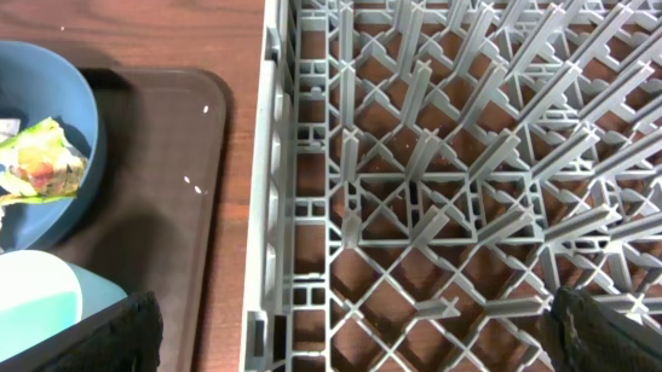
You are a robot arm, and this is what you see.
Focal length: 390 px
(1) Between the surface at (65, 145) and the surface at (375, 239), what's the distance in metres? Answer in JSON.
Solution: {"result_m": 0.266}
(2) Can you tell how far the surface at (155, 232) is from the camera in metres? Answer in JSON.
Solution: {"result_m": 0.325}
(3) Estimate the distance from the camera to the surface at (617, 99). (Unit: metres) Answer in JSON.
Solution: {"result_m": 0.299}
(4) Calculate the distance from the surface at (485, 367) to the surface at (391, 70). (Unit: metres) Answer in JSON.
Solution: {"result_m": 0.260}
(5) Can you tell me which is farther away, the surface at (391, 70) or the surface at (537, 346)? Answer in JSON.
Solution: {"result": "surface at (391, 70)"}
